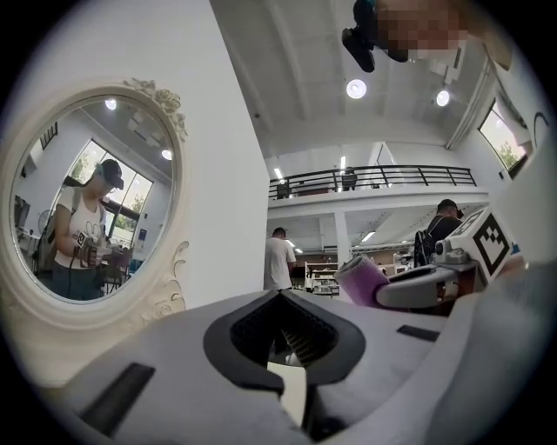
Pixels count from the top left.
Prompt: Point 261,170 — depth, in meters?
Response: 1.16m.

Prompt: Judging by depth only, is the cloth at 360,279 nearer to the viewer than point 302,118?
Response: Yes.

Prompt: Compared to point 172,166, how much farther from the lens is point 324,218, in meters?
Response: 2.78m.

Prompt: What's the camera depth reading for point 379,122, in meters?
Response: 2.89m.

Prompt: How far does point 324,218 sit from the cloth at 360,279, in meters?
Response: 3.17m.

Prompt: How much distance separates the camera from point 363,215, in meters?
Response: 3.02m.

Prompt: Guess how far point 348,115 is from the lens. Report lengths in meters.
Response: 3.01m.

Prompt: Any idea how far point 363,215 is from point 302,118, in meters?
Response: 3.36m.

